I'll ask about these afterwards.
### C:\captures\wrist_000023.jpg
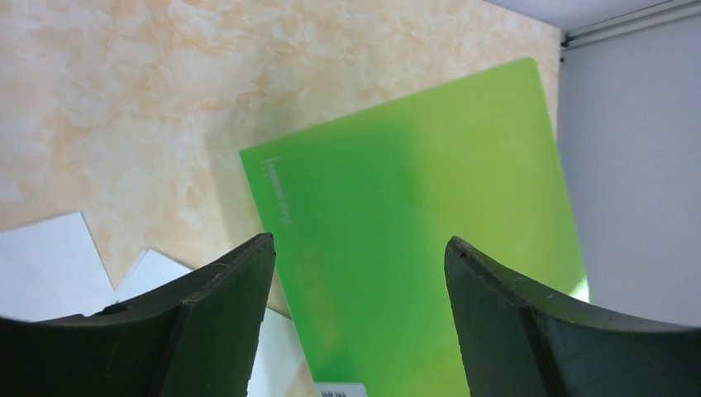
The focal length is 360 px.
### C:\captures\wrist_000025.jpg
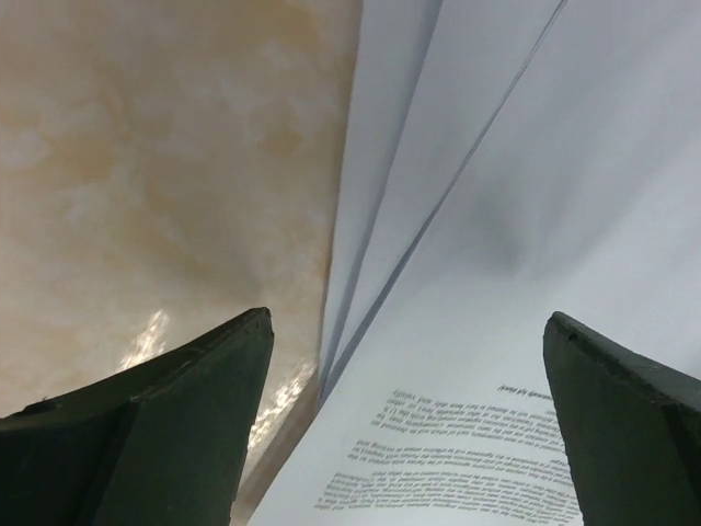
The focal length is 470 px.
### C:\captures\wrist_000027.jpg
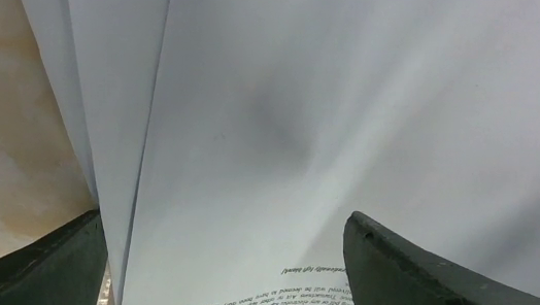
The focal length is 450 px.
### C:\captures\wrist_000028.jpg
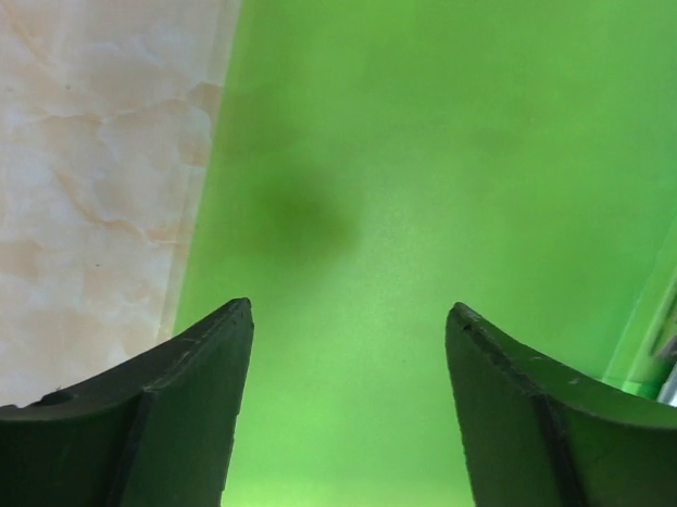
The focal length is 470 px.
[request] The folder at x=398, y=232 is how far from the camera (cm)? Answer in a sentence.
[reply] It's about 20.6cm away.
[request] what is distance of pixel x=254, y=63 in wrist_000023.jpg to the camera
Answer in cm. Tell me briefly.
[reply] 35.6cm.
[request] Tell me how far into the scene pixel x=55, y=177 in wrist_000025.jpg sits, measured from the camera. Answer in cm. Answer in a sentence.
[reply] That's 13.2cm.
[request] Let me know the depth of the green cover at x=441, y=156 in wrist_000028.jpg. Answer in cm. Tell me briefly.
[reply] Close to 20.1cm.
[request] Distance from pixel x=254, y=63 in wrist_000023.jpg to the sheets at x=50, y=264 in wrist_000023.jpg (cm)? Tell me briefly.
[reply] roughly 24.6cm
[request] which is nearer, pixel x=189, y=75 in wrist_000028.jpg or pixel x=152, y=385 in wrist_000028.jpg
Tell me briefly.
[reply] Should be pixel x=152, y=385 in wrist_000028.jpg.
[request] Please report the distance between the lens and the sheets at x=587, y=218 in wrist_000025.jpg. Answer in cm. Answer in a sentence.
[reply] It's 15.4cm away.
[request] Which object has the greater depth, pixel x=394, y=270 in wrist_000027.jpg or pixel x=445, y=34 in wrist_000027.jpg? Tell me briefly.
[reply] Probably pixel x=445, y=34 in wrist_000027.jpg.
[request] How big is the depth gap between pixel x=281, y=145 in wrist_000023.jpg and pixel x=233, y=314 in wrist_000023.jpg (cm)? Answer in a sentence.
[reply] The gap is 18.4cm.
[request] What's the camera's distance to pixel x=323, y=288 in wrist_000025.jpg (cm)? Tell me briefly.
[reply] Approximately 16.0cm.
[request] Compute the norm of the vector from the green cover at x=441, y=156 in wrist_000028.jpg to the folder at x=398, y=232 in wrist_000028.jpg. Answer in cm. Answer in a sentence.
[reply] That's roughly 3.7cm.
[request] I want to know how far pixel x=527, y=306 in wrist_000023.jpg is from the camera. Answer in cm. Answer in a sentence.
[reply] The depth is 7.7cm.
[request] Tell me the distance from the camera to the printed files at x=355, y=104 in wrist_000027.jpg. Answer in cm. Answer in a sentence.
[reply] The depth is 16.2cm.
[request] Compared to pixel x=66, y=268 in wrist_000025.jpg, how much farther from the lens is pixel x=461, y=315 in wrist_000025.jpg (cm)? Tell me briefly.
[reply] Around 2.5cm, I think.
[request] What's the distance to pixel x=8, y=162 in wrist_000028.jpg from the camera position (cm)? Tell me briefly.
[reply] Around 16.1cm.
